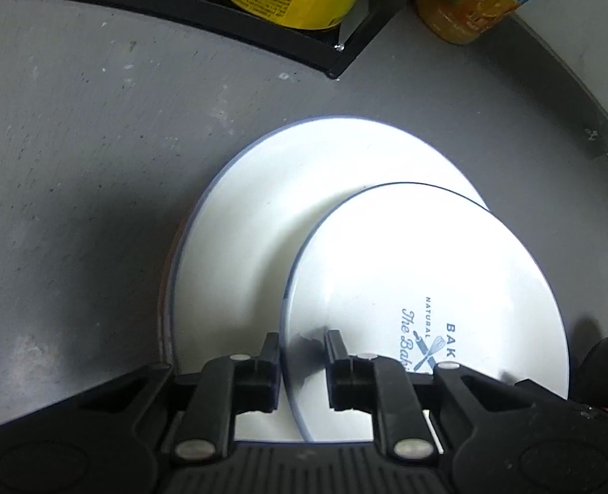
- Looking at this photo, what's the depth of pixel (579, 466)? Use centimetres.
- 4.4 cm
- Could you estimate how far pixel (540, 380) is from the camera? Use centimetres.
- 17.6 cm
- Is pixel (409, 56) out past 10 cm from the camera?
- yep
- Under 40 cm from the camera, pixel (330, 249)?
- yep
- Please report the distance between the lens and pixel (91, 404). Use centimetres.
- 7.2 cm
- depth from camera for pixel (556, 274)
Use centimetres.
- 32.7 cm
